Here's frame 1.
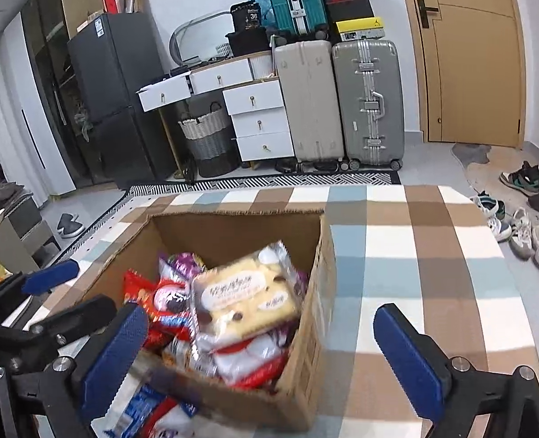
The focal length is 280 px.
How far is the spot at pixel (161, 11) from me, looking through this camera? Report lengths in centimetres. 194.6 centimeters
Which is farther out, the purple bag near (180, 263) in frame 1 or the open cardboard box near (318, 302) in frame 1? the purple bag
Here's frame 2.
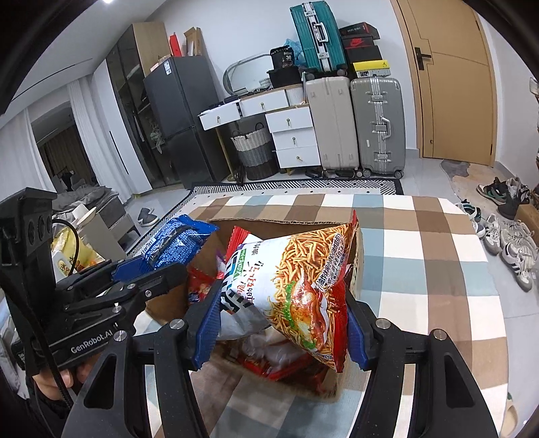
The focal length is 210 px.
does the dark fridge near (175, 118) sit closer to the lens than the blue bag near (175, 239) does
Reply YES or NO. NO
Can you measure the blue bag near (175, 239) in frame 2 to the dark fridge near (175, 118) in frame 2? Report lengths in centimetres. 248.8 centimeters
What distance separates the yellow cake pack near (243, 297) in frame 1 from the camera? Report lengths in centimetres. 20.2 centimeters
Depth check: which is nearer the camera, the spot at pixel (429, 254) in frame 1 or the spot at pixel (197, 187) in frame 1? the spot at pixel (429, 254) in frame 1
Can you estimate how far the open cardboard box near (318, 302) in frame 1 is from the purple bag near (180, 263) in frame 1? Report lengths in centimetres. 17.9 centimeters
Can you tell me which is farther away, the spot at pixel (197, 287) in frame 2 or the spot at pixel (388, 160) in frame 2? the spot at pixel (388, 160) in frame 2
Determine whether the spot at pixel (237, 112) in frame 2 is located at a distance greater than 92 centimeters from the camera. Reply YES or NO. YES
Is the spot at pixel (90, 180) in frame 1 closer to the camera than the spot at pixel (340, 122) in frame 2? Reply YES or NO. NO
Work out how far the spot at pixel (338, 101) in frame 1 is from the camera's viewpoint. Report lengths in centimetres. 171.7 centimeters
